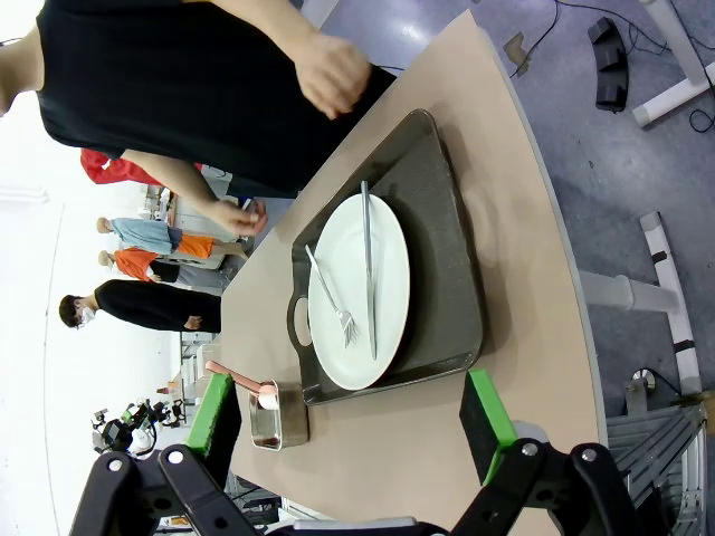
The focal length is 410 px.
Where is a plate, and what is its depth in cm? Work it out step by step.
Location: (351, 367)
Edge pixels: (359, 194), (359, 389)
Size in pixels = 389 - 194 = 195 px
Actual size ≈ 25.1 cm
Distance = focal length × actual size / size in pixels = 410 × 25.1 / 195 = 52.8 cm
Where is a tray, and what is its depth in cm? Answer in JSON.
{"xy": [408, 172], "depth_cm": 47.1}
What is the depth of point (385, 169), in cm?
50.3
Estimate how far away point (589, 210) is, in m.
1.053
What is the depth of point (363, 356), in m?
0.509
